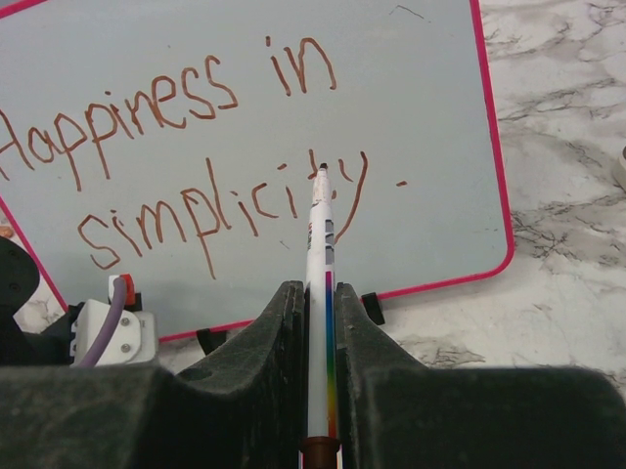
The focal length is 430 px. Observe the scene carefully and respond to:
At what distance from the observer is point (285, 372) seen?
0.087 metres

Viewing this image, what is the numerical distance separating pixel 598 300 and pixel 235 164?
316 millimetres

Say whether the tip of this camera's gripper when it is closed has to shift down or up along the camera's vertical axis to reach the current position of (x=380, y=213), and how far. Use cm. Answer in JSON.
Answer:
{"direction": "up", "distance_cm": 3.7}

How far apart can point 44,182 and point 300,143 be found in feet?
0.720

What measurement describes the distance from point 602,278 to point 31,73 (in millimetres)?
482

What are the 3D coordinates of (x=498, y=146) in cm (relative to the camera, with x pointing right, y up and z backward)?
(14.4, 6.9, -32.1)

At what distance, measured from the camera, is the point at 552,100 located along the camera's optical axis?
44.1 centimetres

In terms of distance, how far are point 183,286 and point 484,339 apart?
0.267 meters

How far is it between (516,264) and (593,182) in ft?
0.365

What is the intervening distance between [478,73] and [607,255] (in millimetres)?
193

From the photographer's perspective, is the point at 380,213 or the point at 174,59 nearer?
the point at 174,59

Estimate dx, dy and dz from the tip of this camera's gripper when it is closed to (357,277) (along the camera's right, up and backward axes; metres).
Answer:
(0.036, -0.018, -0.221)

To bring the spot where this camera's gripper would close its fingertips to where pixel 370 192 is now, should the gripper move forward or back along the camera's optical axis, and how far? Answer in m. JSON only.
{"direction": "forward", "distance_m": 0.199}

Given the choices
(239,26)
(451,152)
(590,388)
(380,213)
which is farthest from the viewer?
(380,213)

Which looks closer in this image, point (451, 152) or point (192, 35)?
point (192, 35)

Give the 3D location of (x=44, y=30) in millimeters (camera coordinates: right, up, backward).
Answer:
(-195, 148, -317)

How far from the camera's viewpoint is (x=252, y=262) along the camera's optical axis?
1.230 feet

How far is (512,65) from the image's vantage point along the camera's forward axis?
0.481m

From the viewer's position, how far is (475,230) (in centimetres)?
34.5

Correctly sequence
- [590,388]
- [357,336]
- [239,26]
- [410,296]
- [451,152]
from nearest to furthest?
[590,388] → [357,336] → [239,26] → [451,152] → [410,296]

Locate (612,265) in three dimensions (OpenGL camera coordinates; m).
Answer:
(0.254, -0.026, -0.342)

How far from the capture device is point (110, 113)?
0.336m

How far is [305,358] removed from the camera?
0.117 meters

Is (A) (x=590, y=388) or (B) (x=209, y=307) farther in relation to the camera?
(B) (x=209, y=307)

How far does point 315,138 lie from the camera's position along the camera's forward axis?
0.337m

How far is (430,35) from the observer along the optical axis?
304 mm

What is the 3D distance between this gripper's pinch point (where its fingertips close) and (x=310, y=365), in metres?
0.038
